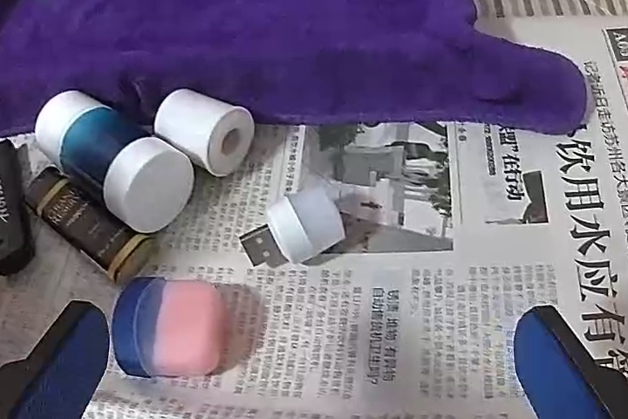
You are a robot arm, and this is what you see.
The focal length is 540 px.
The horizontal direction the USB plug must move in the image to reach the pink-and-blue case at (172,326) is left.
The way the USB plug must go, vertically in the frame, to land at the white roll is up.
Considering only the image's vertical axis, the way the white roll lies from the pink-and-blue case at (172,326) is up.
For the white roll to be centred across the width of the image, it must move to the right.
